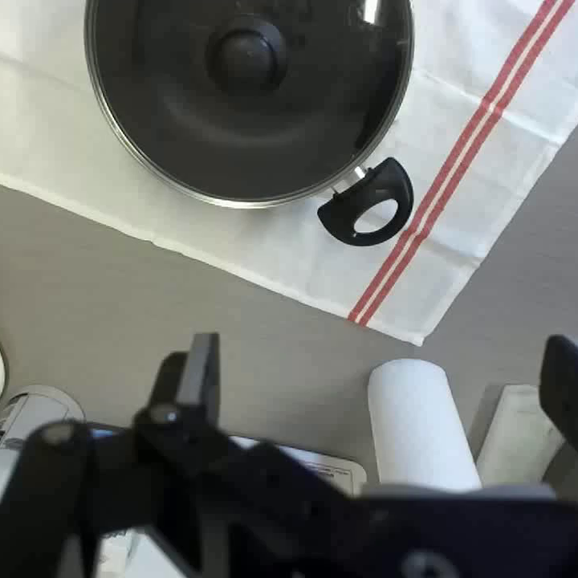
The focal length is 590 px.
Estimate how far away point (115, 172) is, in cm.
60.0
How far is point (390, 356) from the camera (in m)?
0.687
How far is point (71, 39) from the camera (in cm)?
54.2
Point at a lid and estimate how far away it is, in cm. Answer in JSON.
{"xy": [250, 87], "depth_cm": 40.0}
